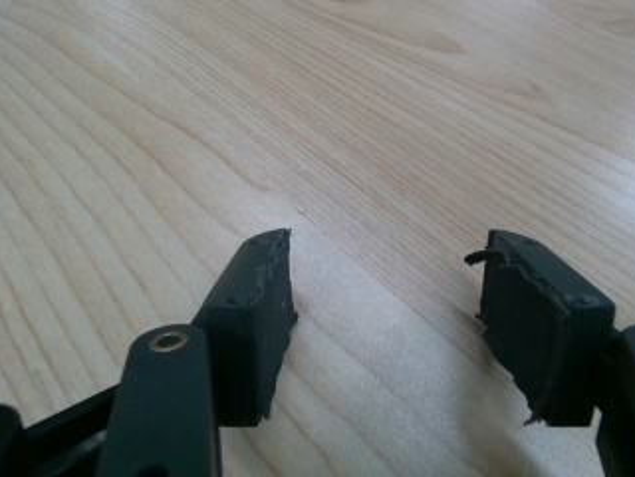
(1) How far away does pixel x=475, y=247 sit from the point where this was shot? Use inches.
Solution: around 4.6 in
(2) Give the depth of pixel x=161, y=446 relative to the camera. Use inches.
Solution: around 1.9 in
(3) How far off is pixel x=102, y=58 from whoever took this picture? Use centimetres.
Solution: around 16.9 cm
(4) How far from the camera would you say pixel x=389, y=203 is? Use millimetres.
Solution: around 126 mm
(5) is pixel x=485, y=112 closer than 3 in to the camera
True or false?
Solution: false
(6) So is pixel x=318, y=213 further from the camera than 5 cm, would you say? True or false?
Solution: true
